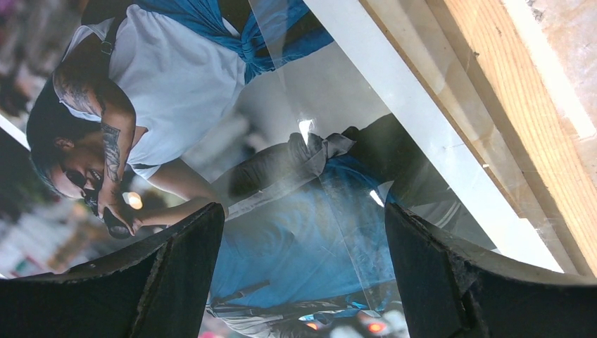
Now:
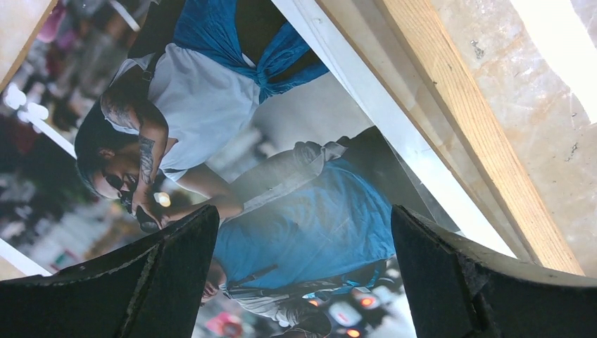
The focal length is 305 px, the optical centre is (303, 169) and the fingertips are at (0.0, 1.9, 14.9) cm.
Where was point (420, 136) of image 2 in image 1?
[450, 127]
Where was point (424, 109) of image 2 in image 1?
[456, 93]
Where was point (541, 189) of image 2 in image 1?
out of view
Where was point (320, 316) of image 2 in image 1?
out of view
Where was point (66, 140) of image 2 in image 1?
[16, 127]
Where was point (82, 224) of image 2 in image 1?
[43, 227]
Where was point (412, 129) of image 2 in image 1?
[440, 118]
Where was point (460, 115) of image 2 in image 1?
[508, 99]
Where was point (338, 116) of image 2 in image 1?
[345, 100]
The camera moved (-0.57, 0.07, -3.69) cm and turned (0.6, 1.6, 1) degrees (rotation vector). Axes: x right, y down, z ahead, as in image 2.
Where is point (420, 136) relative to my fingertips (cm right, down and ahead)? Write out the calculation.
Same point in image 1: (450, 127)
Lens distortion: small
Corrected for the turn = (450, 127) rotated by (-0.6, -1.6, -1) degrees = (439, 128)
Parallax in x = 439 - 420 = 19 px
Pixels from centre = 439 - 303 = 136 px
Depth = (focal length * move right - pixels from centre * move ahead) / parallax = (305 * (-0.57) - 136 * (-3.69)) / 19 = (-173.85 - (-501.84)) / 19 = 327.99 / 19 = 17.3 cm
Right of the camera = (x - centre x) * depth / focal length = (420 - 303) * 17.3 / 305 = 6.6 cm
Down from the camera = (y - centre y) * depth / focal length = (136 - 169) * 17.3 / 305 = -1.9 cm
Offset = (right, down, depth) - fingertips = (6.6, -1.9, 17.3) - (0.0, 1.9, 14.9) = (6.6, -3.8, 2.4) cm
Would closing now pinch that exact spot? no
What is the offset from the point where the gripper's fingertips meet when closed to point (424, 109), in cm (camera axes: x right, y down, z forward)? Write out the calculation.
Same point in image 1: (456, 93)
Lens distortion: small
Corrected for the turn = (456, 93) rotated by (-0.6, -1.6, -1) degrees = (444, 95)
Parallax in x = 444 - 424 = 20 px
Pixels from centre = 444 - 303 = 141 px
Depth = (focal length * move right - pixels from centre * move ahead) / parallax = (305 * (-0.57) - 141 * (-3.69)) / 20 = (-173.85 - (-520.29)) / 20 = 346.44 / 20 = 17.3 cm
Right of the camera = (x - centre x) * depth / focal length = (424 - 303) * 17.3 / 305 = 6.9 cm
Down from the camera = (y - centre y) * depth / focal length = (109 - 169) * 17.3 / 305 = -3.4 cm
Offset = (right, down, depth) - fingertips = (6.9, -3.4, 17.3) - (0.0, 1.9, 14.9) = (6.9, -5.3, 2.4) cm
Would closing now pinch that exact spot? no
